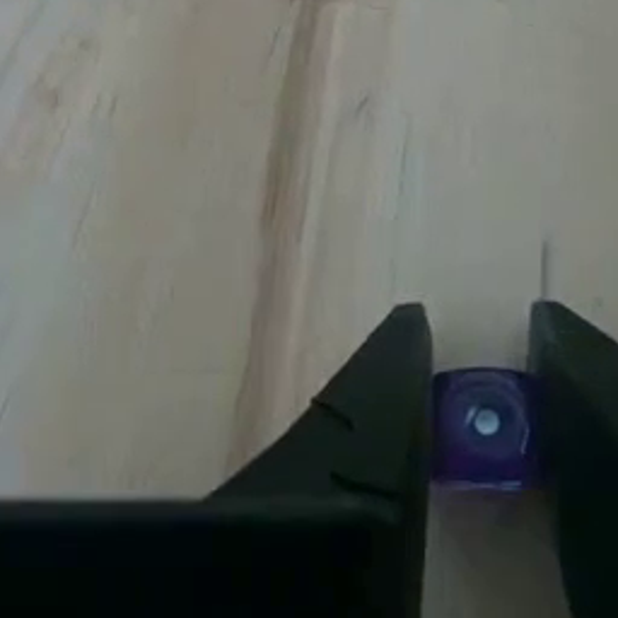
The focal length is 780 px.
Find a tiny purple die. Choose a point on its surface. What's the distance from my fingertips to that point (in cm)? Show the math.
Where the fingertips would meet: at (484, 334), depth ≈ 11.0 cm
Tiny purple die: at (484, 397), depth ≈ 9.6 cm
Forward = object depth − fingertip depth = 9.6 − 11.0 = -1.4 cm
Right of the fingertips ≈ -0.1 cm
Down from the fingertips ≈ 0.5 cm
Total distance = √(forward² + right² + down²) = √((-1.4)² + (-0.1)² + 0.5²) = 1.5 cm
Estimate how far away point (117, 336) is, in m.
0.109
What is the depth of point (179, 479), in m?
0.102
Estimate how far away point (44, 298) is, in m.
0.112
